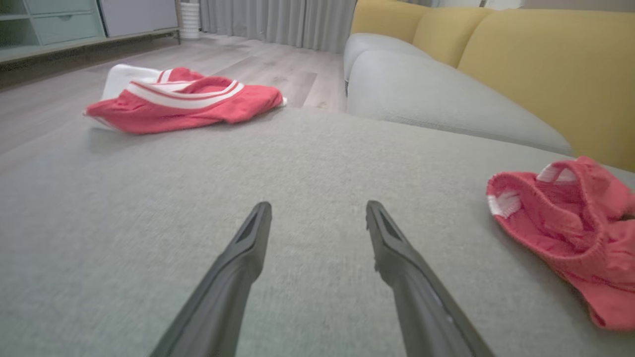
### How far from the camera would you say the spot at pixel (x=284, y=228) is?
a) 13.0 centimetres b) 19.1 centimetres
b) 19.1 centimetres

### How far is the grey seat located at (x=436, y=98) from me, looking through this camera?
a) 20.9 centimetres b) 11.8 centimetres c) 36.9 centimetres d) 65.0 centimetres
d) 65.0 centimetres

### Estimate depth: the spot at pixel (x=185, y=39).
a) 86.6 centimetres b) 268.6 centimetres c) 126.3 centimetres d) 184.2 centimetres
b) 268.6 centimetres

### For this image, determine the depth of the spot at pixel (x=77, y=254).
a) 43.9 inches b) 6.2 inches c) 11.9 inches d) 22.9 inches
b) 6.2 inches

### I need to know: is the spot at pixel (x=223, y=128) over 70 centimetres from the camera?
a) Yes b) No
b) No

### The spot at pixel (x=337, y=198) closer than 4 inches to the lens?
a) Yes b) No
b) No

